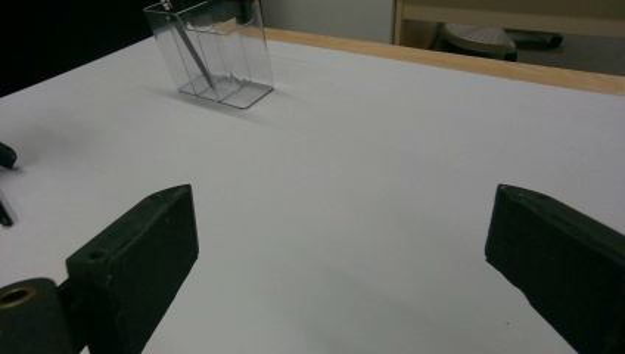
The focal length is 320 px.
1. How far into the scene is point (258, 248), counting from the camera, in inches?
8.9 inches.
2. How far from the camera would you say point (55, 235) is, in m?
0.253 metres.
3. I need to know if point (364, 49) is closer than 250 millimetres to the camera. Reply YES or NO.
NO.
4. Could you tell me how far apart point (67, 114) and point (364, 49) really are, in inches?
16.8 inches.
